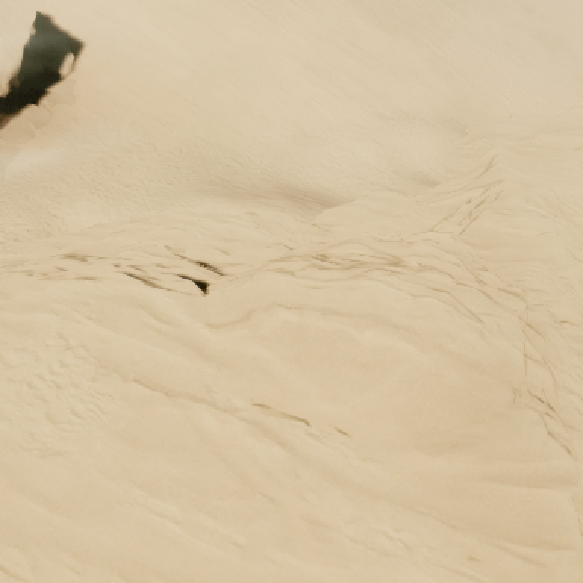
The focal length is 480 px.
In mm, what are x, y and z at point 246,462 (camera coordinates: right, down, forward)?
(-1177, 4539, 12408)

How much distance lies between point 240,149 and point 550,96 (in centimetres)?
3251

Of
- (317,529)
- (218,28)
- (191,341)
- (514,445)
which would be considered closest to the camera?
(514,445)

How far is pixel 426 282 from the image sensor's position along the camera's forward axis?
40.4 ft

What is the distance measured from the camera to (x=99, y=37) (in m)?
35.8

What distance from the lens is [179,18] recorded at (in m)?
37.5

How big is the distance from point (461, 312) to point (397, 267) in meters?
2.41

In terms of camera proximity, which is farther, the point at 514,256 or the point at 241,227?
the point at 241,227

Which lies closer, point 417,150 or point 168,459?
point 168,459

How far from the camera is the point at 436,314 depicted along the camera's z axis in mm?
10963

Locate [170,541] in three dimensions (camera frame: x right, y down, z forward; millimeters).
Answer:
(-3265, 6800, 12659)

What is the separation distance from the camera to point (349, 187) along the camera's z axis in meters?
33.4

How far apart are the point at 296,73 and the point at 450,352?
107 ft

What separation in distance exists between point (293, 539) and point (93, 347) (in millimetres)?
7883

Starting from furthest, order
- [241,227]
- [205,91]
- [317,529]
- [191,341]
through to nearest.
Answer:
[205,91] > [241,227] > [191,341] > [317,529]

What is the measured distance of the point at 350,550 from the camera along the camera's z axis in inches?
444

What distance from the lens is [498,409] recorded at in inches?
433

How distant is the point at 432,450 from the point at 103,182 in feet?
85.6

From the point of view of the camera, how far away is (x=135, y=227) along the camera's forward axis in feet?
70.2

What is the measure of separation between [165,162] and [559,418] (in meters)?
27.9

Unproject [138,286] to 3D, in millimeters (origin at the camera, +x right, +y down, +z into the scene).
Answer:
(-4582, -56, 14920)

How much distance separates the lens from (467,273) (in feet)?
46.9

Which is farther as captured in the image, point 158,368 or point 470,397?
point 158,368
